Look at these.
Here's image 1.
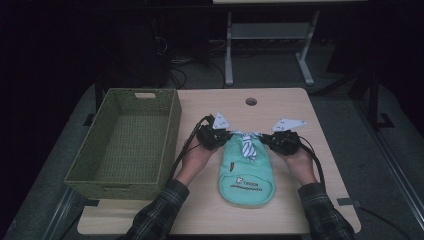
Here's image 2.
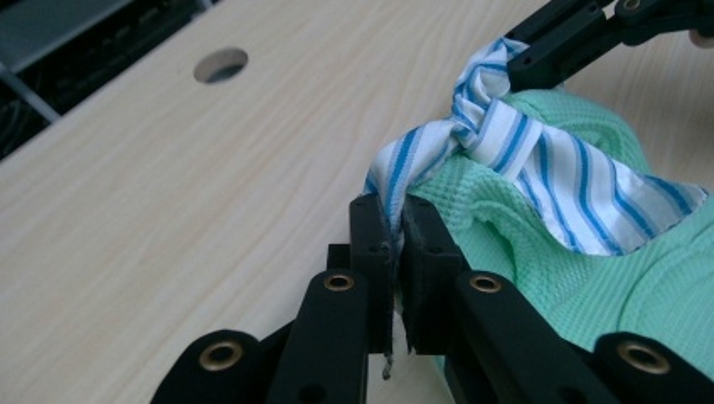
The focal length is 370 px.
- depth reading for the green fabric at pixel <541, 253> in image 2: 116 millimetres
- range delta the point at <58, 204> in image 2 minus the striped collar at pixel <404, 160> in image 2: 157 millimetres
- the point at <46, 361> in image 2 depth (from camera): 192 millimetres
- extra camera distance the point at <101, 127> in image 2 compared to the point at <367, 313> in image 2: 231 millimetres
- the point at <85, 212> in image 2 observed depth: 245 millimetres
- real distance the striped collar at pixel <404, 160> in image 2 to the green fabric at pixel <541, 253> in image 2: 57 millimetres
